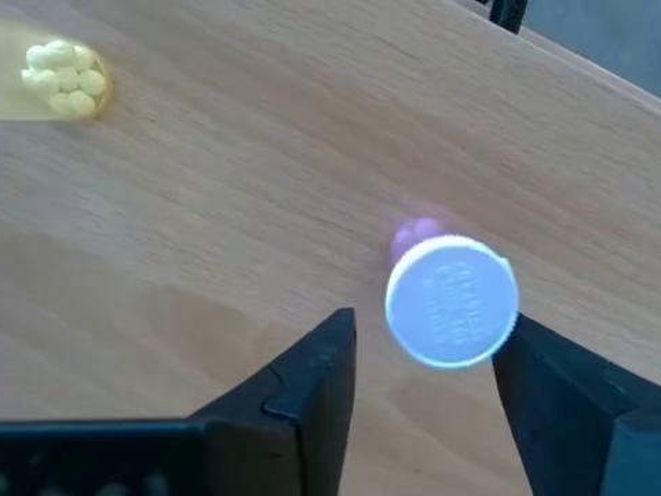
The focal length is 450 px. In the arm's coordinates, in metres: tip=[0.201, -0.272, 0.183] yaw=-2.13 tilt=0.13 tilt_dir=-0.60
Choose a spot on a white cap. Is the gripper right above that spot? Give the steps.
White cap: at (453, 291)
Going straight down, the gripper lands at: (431, 324)
Offset right in the image ≈ 0.003 m
Offset up in the image ≈ 0.015 m
Image right, in the arm's axes = (cos(yaw), sin(yaw)) = (cos(-2.13), sin(-2.13)) = (-0.531, -0.848)
Image up, in the arm's axes = (-sin(yaw), cos(yaw)) = (0.848, -0.531)
Move = offset right × image right + offset up × image up = 0.003 × (-0.531, -0.848) + 0.015 × (0.848, -0.531) = (0.011, -0.011) m
New position = tip + move = (0.201, -0.272) + (0.011, -0.011) = (0.212, -0.283) m
Distance to move = √(0.011² + (-0.011)²) = 0.016 m
Lined up (within 0.02 m)? 0.016 < 0.02, so yes
